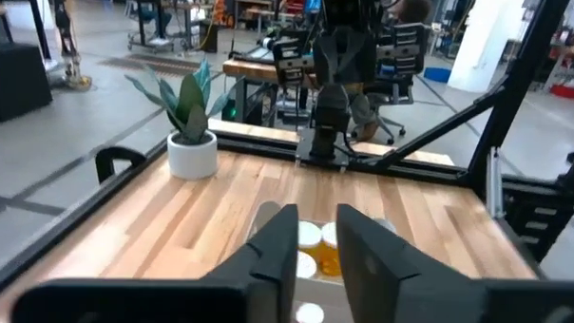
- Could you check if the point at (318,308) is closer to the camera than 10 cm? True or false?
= false
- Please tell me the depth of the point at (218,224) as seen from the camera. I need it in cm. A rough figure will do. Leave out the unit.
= 52
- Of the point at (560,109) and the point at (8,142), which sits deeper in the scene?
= point at (560,109)
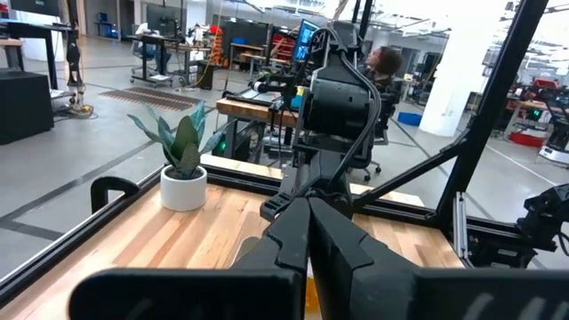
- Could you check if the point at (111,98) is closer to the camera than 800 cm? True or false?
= true
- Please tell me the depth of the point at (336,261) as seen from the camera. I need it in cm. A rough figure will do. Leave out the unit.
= 7
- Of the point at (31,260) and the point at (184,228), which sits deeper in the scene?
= point at (184,228)
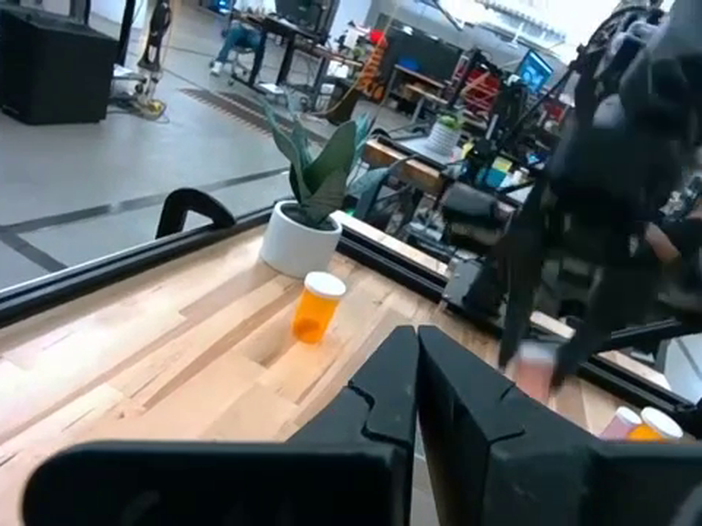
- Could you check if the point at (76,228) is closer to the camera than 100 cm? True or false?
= false
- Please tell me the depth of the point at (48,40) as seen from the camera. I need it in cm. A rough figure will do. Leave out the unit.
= 285
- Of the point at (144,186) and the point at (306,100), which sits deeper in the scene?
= point at (306,100)
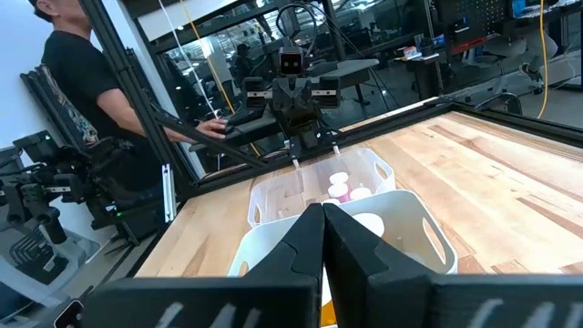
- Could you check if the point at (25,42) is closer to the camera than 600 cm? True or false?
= true
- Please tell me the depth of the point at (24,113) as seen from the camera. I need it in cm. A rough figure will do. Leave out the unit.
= 245
